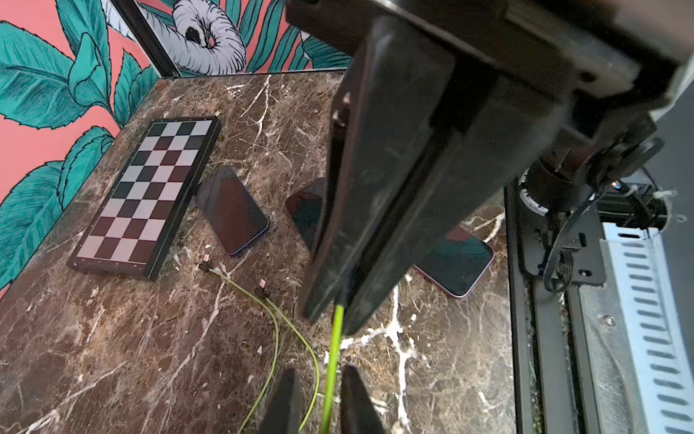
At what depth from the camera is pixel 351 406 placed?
0.257ft

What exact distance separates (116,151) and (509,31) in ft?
2.367

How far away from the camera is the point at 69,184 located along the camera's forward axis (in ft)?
1.869

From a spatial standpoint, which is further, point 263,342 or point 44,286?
point 44,286

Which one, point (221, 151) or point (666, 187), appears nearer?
point (666, 187)

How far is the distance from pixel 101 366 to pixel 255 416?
8.62 inches

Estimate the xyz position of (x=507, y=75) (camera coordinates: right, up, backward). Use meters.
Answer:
(0.035, 0.029, -0.072)

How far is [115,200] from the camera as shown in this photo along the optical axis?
48.0cm

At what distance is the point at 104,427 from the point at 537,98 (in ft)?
1.590

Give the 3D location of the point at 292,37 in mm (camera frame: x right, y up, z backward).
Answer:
(-114, 342, -625)

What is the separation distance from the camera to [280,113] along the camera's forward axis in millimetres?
561

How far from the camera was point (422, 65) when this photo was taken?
69 mm

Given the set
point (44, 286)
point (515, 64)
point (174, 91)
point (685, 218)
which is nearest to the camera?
point (515, 64)

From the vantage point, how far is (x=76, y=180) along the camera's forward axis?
581 millimetres

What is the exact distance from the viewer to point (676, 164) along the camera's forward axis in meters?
0.392

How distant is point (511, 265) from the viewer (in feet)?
1.210

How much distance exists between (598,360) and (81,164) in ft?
2.733

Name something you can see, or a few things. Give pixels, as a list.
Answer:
- wired earphones [334,335]
